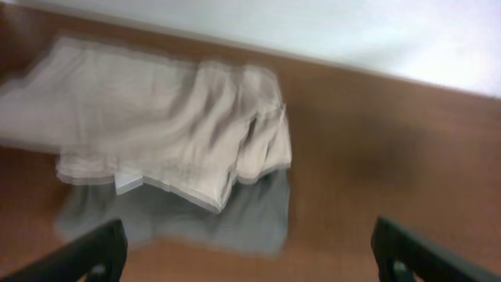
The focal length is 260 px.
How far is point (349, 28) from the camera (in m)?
0.531
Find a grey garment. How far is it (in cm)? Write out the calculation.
Location: (247, 229)
Opposite edges: (56, 229), (287, 211)
Size in the image = sqrt((287 - 56)**2 + (229 - 211)**2) = 232 px
Actual size ~ 28.6 cm
Depth = focal length * actual size / size in the image = 260 * 28.6 / 232 = 32.1 cm
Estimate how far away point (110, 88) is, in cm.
30.1
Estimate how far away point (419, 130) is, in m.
0.543
